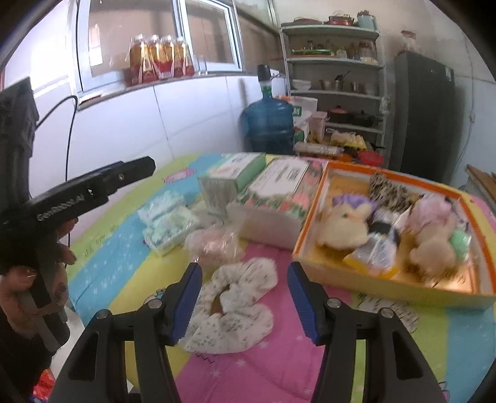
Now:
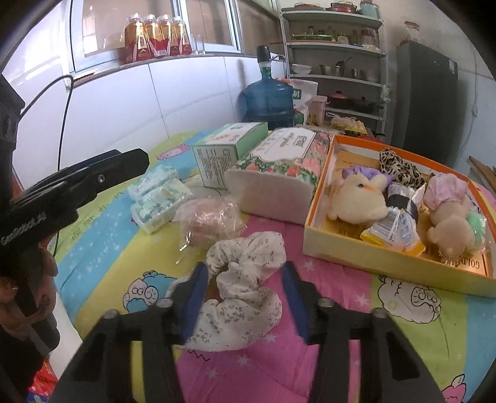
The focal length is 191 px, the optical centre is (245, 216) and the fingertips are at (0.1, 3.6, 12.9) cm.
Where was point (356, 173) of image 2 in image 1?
[343, 203]
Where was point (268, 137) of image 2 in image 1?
[265, 170]
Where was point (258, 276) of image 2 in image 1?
[254, 295]
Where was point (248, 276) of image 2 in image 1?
[246, 295]
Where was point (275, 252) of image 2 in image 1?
[268, 275]
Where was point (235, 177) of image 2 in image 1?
[235, 210]
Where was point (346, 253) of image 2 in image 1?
[328, 276]
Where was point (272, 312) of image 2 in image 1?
[265, 323]
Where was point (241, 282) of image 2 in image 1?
[239, 300]
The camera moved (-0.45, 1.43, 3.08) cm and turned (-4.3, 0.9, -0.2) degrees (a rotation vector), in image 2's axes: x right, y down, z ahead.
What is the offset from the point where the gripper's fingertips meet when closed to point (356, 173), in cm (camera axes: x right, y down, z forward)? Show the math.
Match in image 1: (343, 203)
Lens distortion: too large to triangulate
Depth by eye ≈ 16.4 cm
Right of the camera ≈ 11.1 cm
Down from the camera ≈ -4.3 cm
From the fingertips = (right, down, depth) - fingertips = (11.1, -4.3, 16.4) - (0.1, 3.6, 12.9) = (11.0, -7.9, 3.5) cm
Between the fingers? no
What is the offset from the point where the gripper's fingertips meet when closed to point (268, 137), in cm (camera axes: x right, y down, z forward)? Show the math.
Match in image 1: (265, 170)
Lens distortion: too large to triangulate
Depth by eye ≈ 21.8 cm
Right of the camera ≈ 2.8 cm
Down from the camera ≈ -9.7 cm
From the fingertips = (right, down, depth) - fingertips = (2.8, -9.7, 21.8) - (0.1, 3.6, 12.9) = (2.7, -13.3, 8.9) cm
Between the fingers? no
